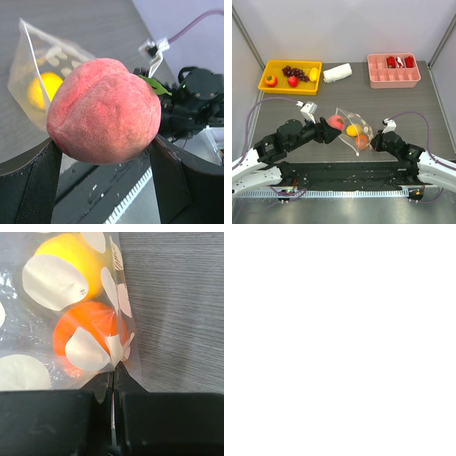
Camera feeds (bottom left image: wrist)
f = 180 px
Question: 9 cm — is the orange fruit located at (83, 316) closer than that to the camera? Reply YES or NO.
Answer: NO

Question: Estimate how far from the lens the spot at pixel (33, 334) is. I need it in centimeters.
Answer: 16.0 cm

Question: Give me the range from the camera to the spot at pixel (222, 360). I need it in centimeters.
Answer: 15.6 cm

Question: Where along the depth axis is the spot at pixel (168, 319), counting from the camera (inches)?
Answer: 7.0 in

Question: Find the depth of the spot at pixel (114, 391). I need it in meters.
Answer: 0.088 m

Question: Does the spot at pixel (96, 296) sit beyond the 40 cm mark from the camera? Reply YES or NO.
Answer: NO

